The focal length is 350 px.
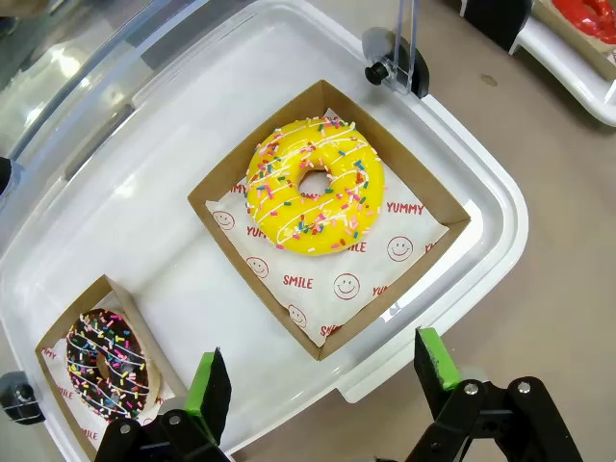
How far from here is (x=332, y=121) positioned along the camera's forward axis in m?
0.223

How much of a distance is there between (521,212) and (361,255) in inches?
4.52

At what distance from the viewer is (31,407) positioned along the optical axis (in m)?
0.231

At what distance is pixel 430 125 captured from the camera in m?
0.222

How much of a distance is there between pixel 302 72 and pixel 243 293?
17.9cm

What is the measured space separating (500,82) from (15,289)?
52.4 cm

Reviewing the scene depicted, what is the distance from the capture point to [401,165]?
0.225 meters

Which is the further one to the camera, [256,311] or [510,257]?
[256,311]

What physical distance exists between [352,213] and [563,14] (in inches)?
11.35

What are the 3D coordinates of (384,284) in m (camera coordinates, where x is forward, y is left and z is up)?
(0.224, -0.051, -0.032)

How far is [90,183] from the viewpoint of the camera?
28.6 centimetres

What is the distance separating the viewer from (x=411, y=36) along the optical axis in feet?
0.560

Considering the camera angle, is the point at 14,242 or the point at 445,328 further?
the point at 14,242

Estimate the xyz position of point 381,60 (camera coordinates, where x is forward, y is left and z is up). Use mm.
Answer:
(203, -48, 114)

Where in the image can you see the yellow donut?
[315, 186]

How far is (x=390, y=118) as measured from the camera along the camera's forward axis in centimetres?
23.4

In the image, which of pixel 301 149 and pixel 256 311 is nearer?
pixel 301 149

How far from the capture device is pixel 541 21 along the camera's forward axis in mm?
228
